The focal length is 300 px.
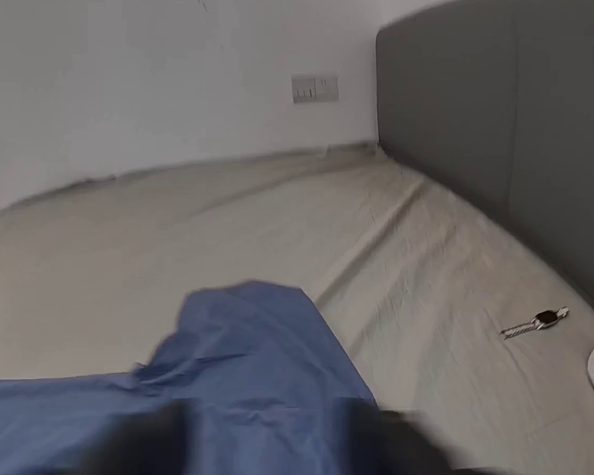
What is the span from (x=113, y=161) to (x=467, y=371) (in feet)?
4.413

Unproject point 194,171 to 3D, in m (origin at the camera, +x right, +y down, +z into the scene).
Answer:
(-0.355, -0.237, 0.995)

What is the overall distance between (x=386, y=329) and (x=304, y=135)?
0.999 metres

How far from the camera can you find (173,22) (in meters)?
0.884

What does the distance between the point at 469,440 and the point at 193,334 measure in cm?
28.9

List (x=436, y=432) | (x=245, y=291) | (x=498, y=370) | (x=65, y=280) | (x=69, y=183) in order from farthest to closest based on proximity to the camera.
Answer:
1. (x=69, y=183)
2. (x=65, y=280)
3. (x=245, y=291)
4. (x=498, y=370)
5. (x=436, y=432)

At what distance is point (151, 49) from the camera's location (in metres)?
0.916

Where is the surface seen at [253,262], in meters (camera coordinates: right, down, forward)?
(-0.066, 0.038, 0.450)

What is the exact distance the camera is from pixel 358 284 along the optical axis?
0.389 m

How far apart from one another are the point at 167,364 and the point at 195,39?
1.139 meters

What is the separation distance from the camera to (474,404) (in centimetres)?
21.8

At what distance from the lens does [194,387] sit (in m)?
0.229

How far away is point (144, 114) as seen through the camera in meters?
1.026

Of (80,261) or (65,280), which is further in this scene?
(80,261)

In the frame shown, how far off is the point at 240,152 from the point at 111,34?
74.7 centimetres

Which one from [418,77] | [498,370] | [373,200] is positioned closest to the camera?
[498,370]

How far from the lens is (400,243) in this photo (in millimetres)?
480

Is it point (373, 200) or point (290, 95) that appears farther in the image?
point (290, 95)

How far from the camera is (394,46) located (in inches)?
33.29

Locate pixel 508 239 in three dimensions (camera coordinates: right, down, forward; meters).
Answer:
(0.402, -0.008, 0.481)

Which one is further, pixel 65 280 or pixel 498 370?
pixel 65 280

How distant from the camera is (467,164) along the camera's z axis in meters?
0.607

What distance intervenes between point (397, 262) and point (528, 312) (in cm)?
20.6
